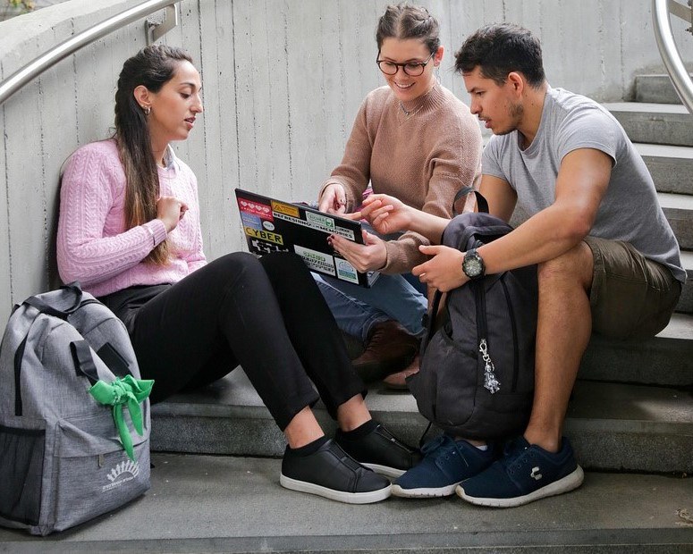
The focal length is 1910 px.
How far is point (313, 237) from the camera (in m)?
4.08
